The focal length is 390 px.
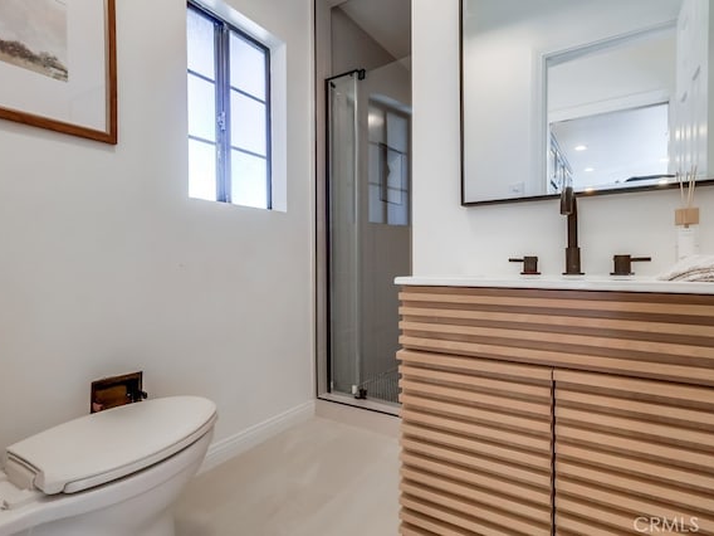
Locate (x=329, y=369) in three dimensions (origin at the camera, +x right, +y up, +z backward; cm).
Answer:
(-16, -61, -238)

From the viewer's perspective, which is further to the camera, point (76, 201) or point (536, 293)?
point (76, 201)

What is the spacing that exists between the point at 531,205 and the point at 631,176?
31 cm

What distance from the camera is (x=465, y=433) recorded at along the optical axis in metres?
1.03

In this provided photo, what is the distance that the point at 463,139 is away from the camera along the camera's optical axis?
152 cm

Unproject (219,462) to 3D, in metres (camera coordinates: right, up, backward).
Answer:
(-0.62, -0.88, -1.79)

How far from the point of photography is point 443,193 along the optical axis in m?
1.60

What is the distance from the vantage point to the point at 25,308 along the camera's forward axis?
1.24m

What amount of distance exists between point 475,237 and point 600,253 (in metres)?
0.43

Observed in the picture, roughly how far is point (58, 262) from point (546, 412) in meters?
1.52

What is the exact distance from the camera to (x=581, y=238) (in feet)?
4.31

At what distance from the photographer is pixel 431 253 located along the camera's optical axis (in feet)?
5.32

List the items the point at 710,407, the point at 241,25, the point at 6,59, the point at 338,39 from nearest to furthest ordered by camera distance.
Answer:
1. the point at 710,407
2. the point at 6,59
3. the point at 241,25
4. the point at 338,39

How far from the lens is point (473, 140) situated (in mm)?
1502

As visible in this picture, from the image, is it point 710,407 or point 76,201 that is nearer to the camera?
point 710,407

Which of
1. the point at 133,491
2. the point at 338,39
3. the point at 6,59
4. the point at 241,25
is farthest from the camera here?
the point at 338,39

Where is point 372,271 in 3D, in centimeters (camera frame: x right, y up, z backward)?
(10, -2, -246)

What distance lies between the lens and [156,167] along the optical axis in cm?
157

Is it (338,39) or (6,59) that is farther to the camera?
(338,39)

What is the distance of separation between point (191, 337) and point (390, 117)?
1822 mm

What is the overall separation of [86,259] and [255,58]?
1394 mm

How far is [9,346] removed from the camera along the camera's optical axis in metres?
1.21

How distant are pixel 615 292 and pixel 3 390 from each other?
170cm
